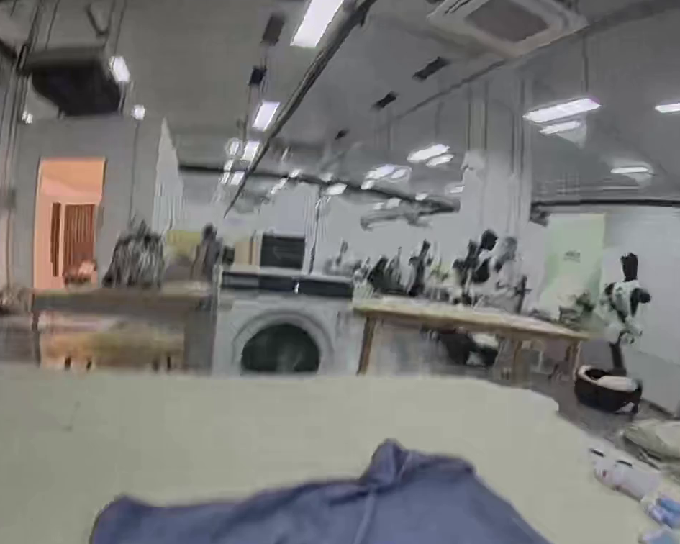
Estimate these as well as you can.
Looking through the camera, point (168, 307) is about 163 centimetres away.
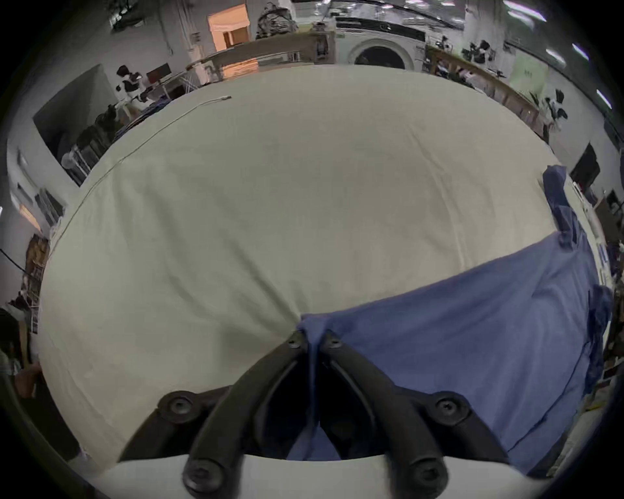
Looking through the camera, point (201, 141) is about 19 centimetres away.
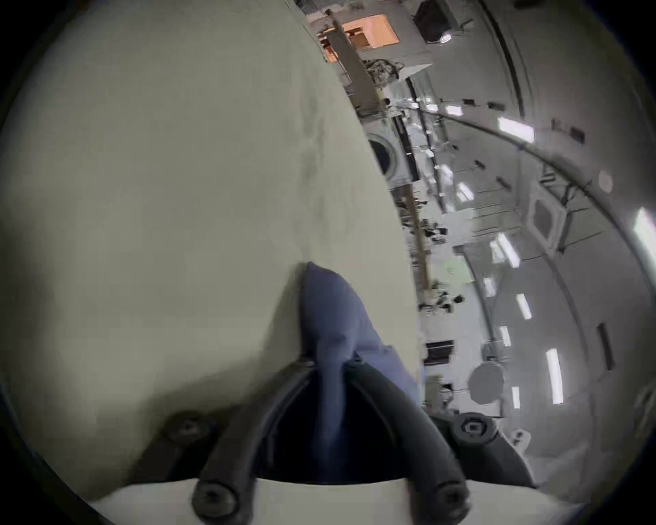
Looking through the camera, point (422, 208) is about 647 centimetres away.
